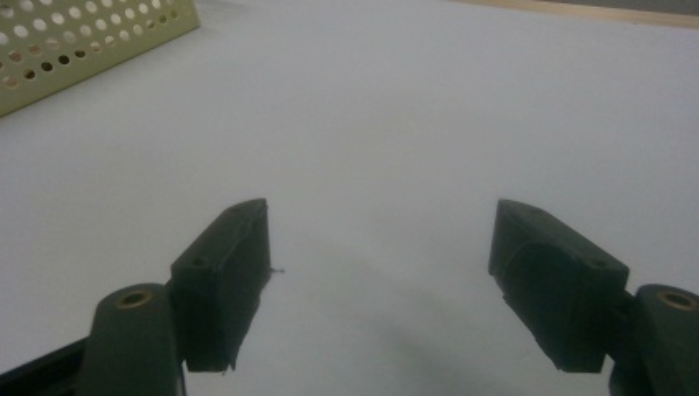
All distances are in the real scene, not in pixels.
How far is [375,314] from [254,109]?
0.189 meters

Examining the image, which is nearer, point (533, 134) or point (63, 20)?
point (533, 134)

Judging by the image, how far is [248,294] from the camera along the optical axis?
0.080m

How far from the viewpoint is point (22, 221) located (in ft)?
0.689

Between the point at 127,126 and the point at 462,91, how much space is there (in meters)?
0.255

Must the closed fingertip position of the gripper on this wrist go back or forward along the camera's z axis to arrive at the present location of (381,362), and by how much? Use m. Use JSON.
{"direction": "forward", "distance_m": 0.023}

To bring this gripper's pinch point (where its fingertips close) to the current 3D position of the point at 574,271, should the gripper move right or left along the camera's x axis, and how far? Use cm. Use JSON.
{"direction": "right", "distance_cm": 3.5}

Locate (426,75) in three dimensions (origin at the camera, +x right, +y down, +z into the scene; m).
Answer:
(0.061, -0.098, 0.284)

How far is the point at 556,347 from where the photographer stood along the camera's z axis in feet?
0.241

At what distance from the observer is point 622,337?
65mm

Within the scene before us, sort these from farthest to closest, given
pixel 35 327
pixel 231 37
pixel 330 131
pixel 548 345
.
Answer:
pixel 231 37
pixel 330 131
pixel 35 327
pixel 548 345

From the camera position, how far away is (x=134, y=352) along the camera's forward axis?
49 millimetres

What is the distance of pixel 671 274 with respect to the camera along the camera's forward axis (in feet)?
0.484

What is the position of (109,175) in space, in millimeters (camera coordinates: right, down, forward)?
(-157, -15, 234)

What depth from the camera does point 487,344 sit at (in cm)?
13.6

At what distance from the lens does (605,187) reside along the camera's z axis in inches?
7.24

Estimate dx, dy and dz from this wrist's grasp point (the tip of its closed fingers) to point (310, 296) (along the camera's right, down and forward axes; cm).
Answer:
(-2.6, 3.6, 4.5)

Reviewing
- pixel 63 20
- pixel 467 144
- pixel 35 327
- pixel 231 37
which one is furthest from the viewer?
pixel 231 37

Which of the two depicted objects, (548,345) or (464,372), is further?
(464,372)

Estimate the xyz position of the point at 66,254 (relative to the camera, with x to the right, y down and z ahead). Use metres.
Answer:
(-0.150, 0.030, 0.189)

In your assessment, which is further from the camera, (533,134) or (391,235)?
(533,134)

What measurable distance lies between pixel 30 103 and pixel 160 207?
0.225 meters

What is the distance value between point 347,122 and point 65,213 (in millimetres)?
182

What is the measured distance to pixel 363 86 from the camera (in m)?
0.280

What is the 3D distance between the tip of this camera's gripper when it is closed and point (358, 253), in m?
0.062

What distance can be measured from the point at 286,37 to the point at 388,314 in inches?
12.48

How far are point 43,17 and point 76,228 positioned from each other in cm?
22.2
